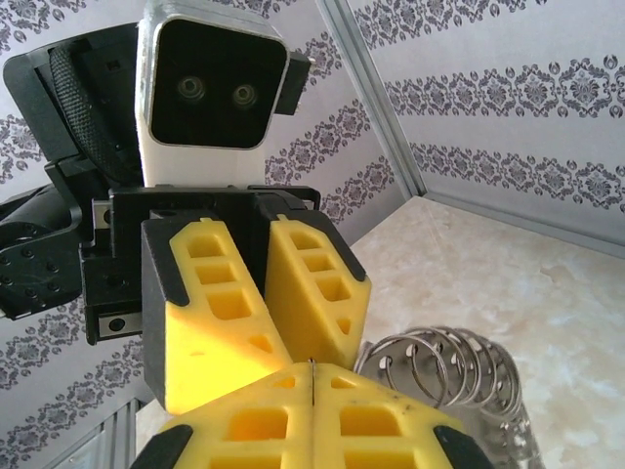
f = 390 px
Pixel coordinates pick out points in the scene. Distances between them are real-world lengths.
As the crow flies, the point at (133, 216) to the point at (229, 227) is three centimetres.
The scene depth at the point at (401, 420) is seven centimetres.
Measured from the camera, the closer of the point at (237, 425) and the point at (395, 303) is the point at (237, 425).
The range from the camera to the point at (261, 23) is thirteen centimetres.
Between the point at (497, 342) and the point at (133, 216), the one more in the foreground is the point at (133, 216).
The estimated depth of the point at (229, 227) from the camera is fifteen centimetres.
